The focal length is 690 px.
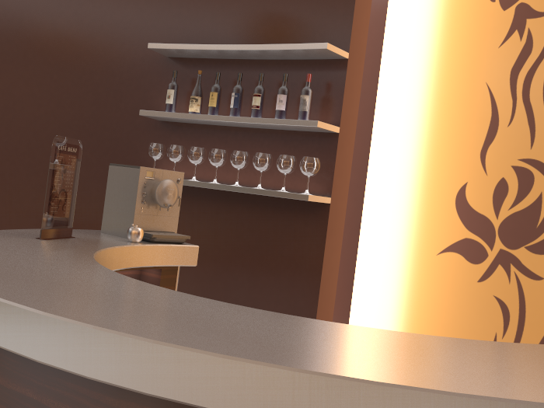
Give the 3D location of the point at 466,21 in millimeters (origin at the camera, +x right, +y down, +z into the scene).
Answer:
(1251, -1175, 4429)

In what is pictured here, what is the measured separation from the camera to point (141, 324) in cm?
136

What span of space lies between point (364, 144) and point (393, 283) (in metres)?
1.37

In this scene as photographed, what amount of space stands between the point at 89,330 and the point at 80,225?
3766 mm

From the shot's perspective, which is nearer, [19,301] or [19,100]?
[19,301]

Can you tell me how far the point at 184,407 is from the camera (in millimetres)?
1276

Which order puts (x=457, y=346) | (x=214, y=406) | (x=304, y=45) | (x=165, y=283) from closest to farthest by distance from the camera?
(x=214, y=406) < (x=457, y=346) < (x=165, y=283) < (x=304, y=45)

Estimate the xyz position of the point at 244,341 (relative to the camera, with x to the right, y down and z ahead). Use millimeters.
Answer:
(-53, 264, 1330)

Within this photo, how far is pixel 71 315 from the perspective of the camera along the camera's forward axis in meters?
1.37

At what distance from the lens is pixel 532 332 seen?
3.98m

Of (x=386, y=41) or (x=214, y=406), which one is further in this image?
(x=386, y=41)

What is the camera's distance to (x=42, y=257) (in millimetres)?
2157

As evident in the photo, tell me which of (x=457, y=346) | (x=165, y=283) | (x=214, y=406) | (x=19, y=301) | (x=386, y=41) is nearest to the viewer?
(x=214, y=406)

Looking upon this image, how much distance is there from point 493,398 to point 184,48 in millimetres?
3615

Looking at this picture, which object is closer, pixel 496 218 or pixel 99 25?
pixel 496 218

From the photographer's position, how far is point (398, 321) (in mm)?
4627

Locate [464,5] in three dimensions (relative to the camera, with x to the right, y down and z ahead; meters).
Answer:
(1.24, -1.28, 4.45)

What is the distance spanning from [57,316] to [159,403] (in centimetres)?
26

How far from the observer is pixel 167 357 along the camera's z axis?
1232mm

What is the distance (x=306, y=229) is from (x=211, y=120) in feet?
2.96

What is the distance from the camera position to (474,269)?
4.26 meters

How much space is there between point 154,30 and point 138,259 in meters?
2.33

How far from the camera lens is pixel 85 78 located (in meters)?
4.94
